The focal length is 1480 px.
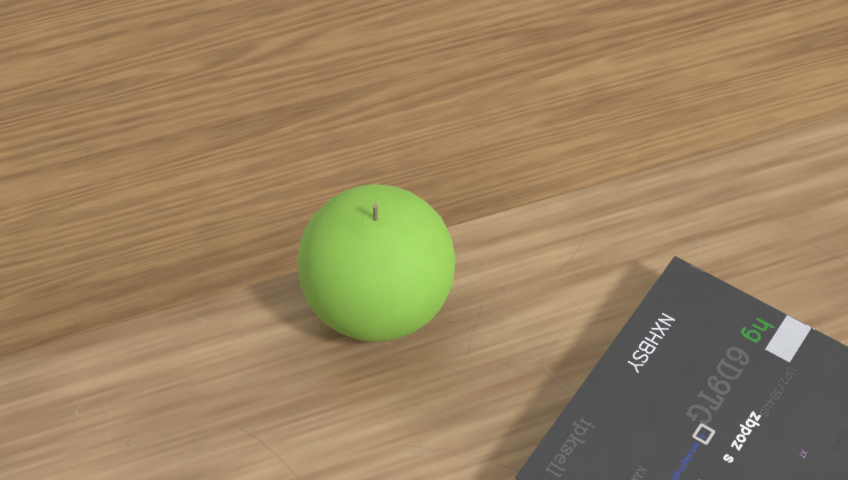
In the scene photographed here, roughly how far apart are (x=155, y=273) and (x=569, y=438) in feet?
4.210

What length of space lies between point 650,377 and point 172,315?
0.245 meters

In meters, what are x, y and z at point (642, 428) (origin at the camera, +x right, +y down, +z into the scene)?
(0.103, 0.088, 0.693)

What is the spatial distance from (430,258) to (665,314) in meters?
0.122

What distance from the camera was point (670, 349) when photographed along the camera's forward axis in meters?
0.719

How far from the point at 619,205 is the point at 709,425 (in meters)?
0.157

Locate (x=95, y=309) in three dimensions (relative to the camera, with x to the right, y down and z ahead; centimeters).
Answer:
(-41.6, 8.8, 186.8)

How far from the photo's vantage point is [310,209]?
1.969 meters

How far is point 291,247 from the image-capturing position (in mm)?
1931

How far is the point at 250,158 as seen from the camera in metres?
2.020

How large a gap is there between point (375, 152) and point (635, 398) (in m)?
1.352

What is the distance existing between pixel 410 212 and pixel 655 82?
4.781 ft

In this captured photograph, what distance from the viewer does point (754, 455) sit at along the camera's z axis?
0.685 metres

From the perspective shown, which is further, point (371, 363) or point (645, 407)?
point (371, 363)

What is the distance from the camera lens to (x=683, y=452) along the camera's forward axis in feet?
2.250

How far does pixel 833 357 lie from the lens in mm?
718

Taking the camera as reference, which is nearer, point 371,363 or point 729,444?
point 729,444

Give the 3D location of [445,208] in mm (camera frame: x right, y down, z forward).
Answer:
(29, -42, 1973)

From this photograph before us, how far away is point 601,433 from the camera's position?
0.691 meters

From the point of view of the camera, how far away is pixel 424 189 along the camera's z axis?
1992 millimetres
